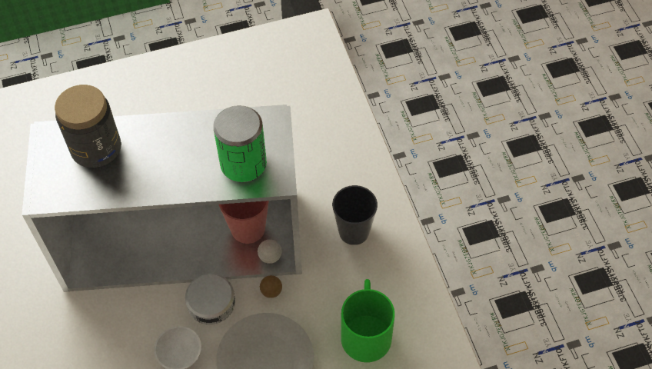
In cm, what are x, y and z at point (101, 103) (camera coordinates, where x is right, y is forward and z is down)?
(-33.8, 147.4, -12.2)

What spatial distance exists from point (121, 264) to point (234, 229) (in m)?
0.217

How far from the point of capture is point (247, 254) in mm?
1766

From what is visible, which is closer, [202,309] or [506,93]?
[202,309]

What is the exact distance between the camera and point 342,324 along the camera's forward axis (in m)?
1.606

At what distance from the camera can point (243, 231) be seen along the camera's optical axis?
1727 mm

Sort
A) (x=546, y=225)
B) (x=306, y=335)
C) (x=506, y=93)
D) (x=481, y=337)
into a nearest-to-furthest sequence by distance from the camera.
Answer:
(x=306, y=335) < (x=481, y=337) < (x=546, y=225) < (x=506, y=93)

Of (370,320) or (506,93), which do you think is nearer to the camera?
(370,320)

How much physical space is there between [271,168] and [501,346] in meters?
1.340

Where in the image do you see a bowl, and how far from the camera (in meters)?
[177,347], 1.680 meters

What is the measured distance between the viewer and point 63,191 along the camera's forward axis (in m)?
1.532

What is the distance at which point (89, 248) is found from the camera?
1.776 m

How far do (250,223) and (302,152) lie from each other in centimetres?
25.2

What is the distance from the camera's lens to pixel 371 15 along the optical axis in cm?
330.3

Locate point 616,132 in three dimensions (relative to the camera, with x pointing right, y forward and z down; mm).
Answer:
(901, 3043, -161)

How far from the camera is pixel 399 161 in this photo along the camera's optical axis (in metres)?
2.994

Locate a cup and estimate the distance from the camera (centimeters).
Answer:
(354, 211), 179.3 centimeters

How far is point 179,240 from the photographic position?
178.3 cm

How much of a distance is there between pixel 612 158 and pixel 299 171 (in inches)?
57.22
